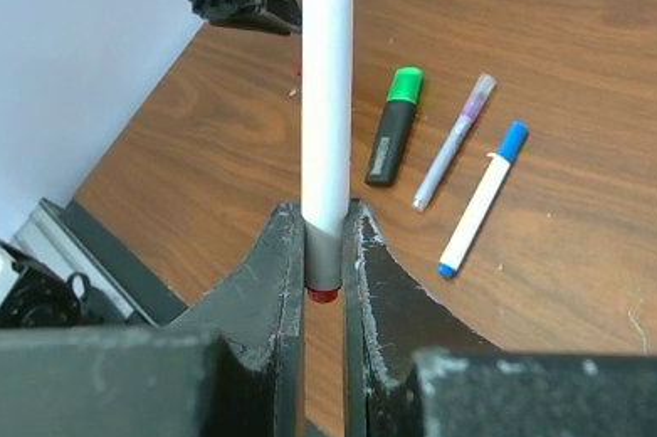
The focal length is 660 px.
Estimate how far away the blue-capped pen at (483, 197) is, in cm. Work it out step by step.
Real span ≈ 12.3 cm
Opposite edges: (442, 276), (521, 124)
Span in pixels = √((521 - 442)² + (276 - 124)²) = 171 px
Distance = focal length × real span / span in pixels = 660 × 12.3 / 171 = 47.5 cm
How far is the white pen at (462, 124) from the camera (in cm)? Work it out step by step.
Real span ≈ 11.9 cm
Opposite edges: (417, 209), (489, 76)
Span in pixels = √((489 - 417)² + (209 - 76)²) = 151 px
Distance = focal length × real span / span in pixels = 660 × 11.9 / 151 = 52.0 cm
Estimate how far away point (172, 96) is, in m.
0.765
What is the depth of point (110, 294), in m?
0.634
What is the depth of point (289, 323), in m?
0.083
